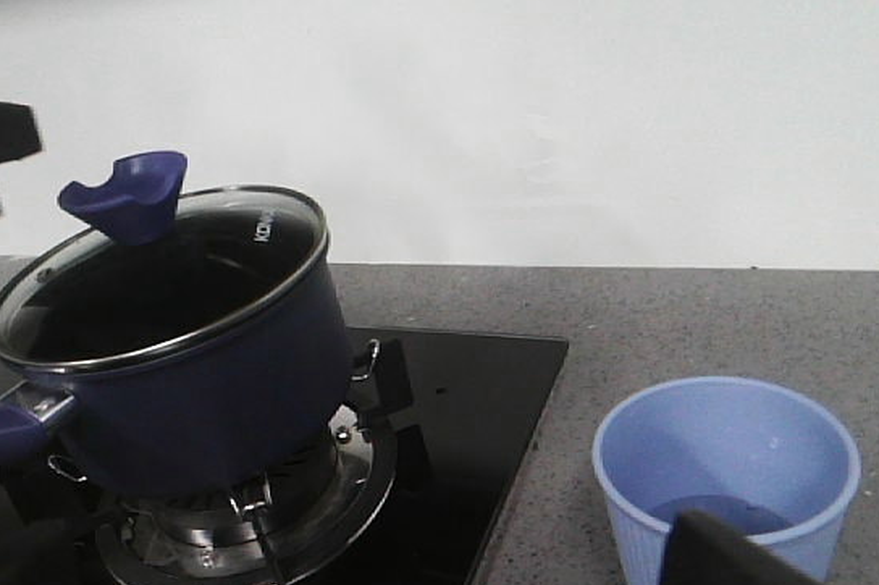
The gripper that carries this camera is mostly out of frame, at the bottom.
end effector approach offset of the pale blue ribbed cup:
18cm.
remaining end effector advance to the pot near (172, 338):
21cm.
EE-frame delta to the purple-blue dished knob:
11cm to the left / 1cm up / 27cm forward.
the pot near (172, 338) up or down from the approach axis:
Down.
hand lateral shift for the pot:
8cm to the left.
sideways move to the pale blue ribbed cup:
14cm to the right.
